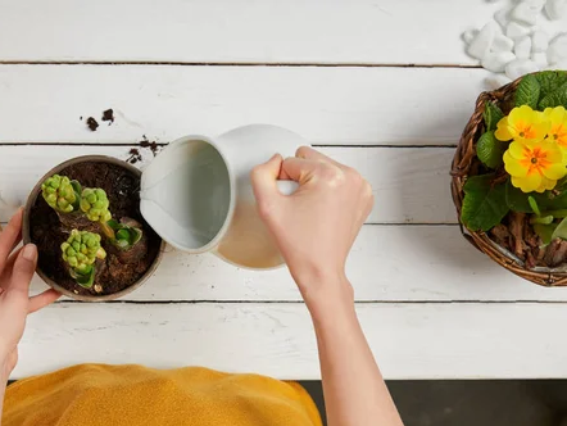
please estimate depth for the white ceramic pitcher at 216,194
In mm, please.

832

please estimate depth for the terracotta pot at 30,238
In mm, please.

869

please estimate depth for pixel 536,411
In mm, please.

1149

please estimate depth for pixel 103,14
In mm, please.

964

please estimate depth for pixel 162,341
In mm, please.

982

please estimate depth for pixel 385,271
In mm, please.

982

